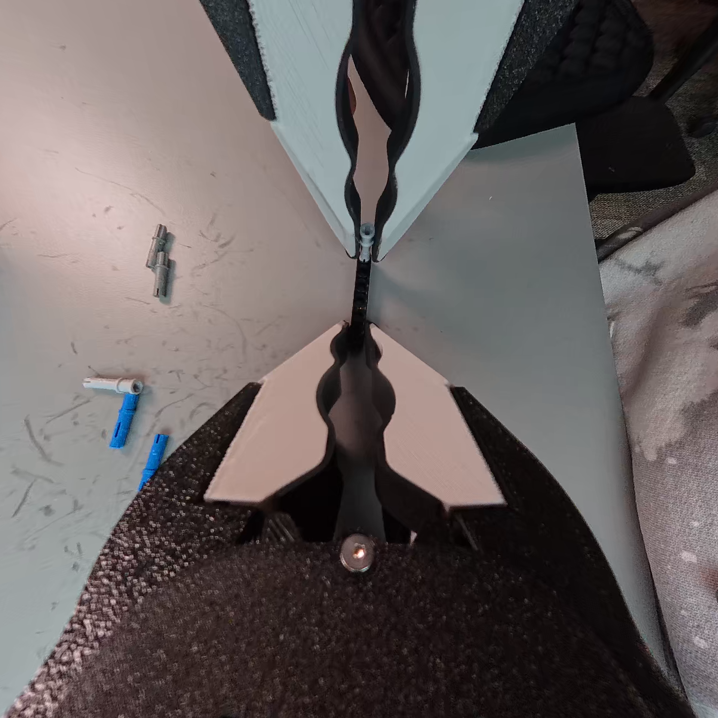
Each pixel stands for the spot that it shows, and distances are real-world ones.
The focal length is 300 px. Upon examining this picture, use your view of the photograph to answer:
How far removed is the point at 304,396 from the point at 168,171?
6.53 inches

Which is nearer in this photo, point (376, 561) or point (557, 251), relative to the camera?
point (376, 561)

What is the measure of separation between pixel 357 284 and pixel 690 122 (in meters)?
1.780

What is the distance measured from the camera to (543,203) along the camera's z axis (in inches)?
6.97

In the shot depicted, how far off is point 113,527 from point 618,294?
27.5cm

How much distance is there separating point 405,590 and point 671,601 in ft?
0.479

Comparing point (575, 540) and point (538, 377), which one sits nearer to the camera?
point (575, 540)

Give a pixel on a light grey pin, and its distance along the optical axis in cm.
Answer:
(114, 385), 13.6 cm

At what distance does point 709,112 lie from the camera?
1.130 metres

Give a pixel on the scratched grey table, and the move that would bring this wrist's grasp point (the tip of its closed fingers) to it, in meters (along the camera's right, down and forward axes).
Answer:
(194, 116), offset (-0.097, -0.128, 0.024)

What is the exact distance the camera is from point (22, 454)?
0.438 feet

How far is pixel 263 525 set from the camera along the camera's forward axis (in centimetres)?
6.2

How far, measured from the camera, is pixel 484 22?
7.0 cm

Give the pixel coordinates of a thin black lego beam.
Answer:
(360, 295)

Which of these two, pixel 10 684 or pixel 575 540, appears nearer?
pixel 575 540

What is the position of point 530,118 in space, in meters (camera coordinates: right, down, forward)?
(0.100, -0.141, 0.176)

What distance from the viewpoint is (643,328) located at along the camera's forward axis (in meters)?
0.151

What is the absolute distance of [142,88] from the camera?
0.587ft

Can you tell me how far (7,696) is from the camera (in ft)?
0.377

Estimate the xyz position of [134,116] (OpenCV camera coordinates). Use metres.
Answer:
(-0.130, -0.141, 0.175)
